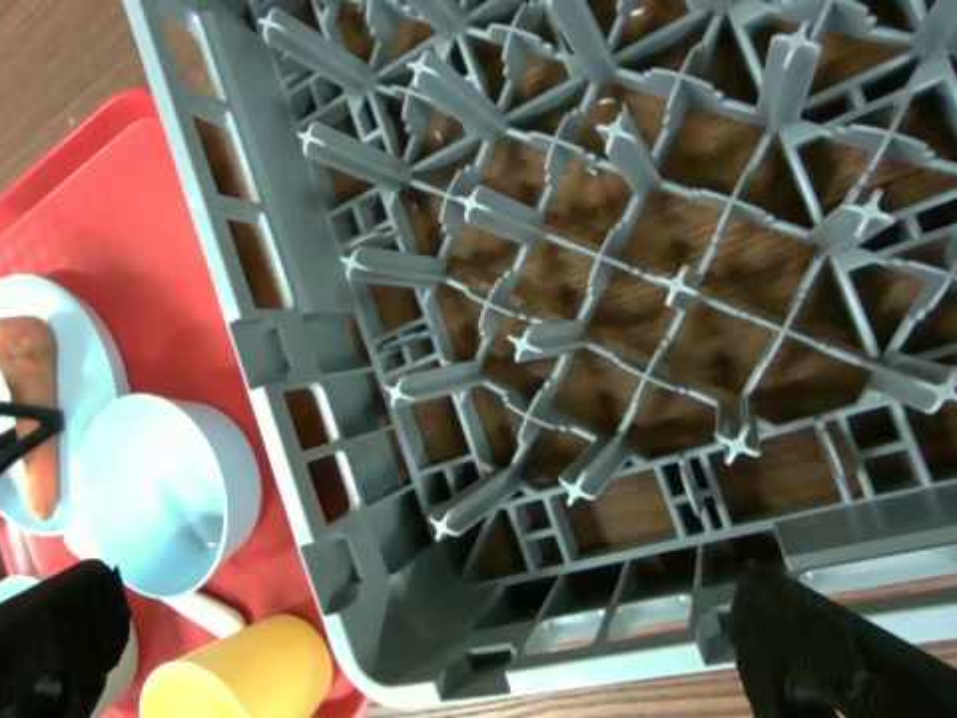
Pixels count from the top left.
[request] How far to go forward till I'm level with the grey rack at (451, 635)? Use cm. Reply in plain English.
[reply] Roughly 12.8 cm ahead of the tips.
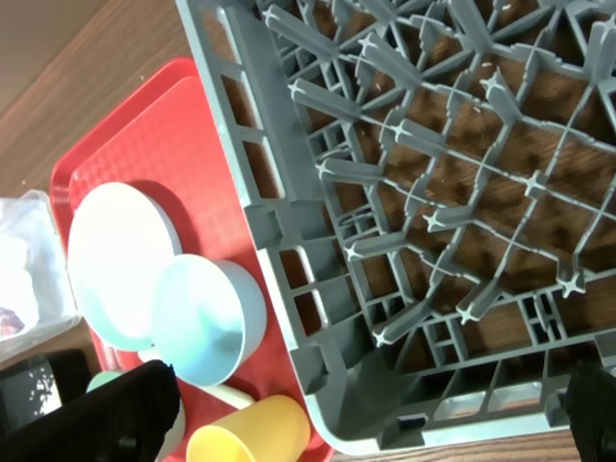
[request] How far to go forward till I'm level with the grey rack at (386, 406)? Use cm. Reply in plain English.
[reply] Roughly 13.1 cm ahead of the tips.
